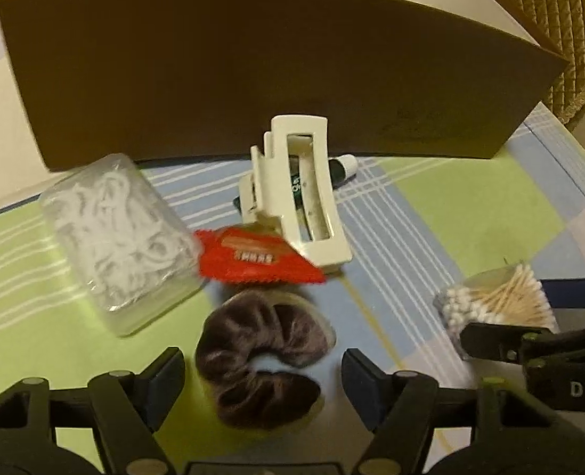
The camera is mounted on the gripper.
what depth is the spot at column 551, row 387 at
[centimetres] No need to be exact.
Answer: Around 11 cm
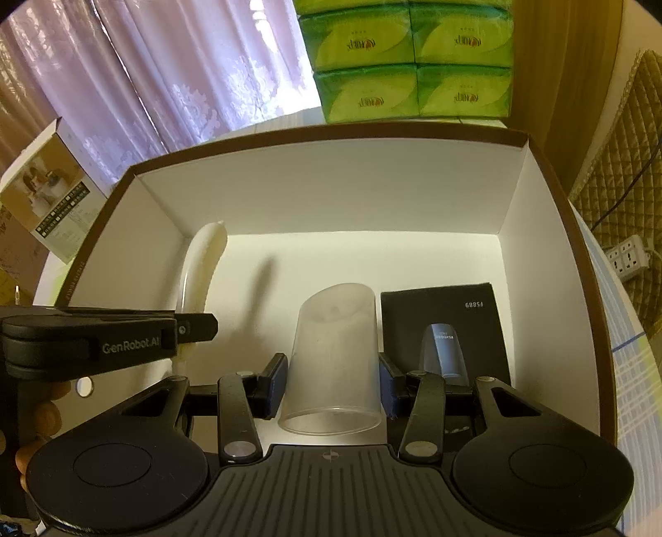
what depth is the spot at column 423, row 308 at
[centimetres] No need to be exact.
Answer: Around 19 cm
